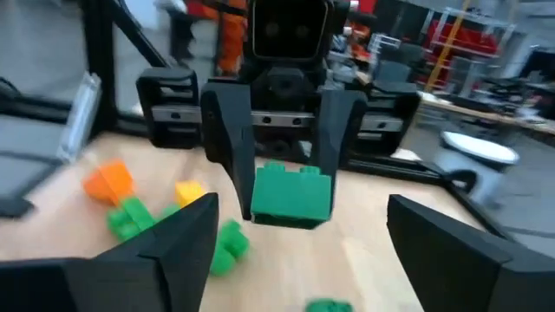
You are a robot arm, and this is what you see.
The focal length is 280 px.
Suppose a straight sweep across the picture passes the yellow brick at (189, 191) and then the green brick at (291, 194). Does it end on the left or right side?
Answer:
right
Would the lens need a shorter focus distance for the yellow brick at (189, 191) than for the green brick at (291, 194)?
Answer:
no
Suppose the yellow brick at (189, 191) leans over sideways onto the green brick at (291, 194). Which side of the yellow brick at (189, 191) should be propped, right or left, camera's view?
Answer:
right
